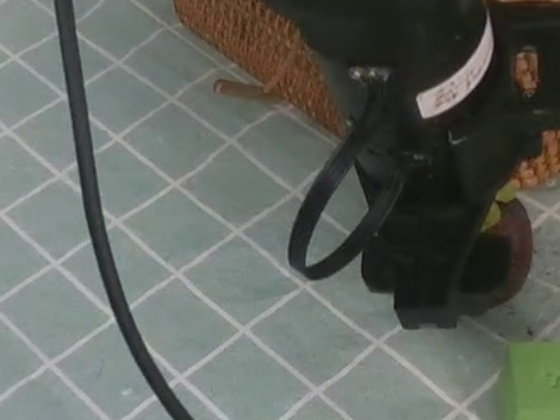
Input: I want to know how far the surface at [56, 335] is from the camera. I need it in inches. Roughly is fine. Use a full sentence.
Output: The estimated depth of the surface at [56, 335] from the camera is 24 in.
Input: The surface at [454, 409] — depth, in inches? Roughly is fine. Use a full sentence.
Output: The z-distance from the camera to the surface at [454, 409] is 23 in.
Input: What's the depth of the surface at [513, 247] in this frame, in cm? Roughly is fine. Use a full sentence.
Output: Measured from the camera, the surface at [513, 247] is 55 cm away.
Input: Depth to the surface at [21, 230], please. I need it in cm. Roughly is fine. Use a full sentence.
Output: The distance between the lens and the surface at [21, 230] is 65 cm.
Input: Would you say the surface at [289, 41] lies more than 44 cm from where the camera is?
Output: yes
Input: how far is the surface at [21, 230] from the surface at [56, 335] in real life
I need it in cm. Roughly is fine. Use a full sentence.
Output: As the crow flies, the surface at [56, 335] to the surface at [21, 230] is 7 cm.
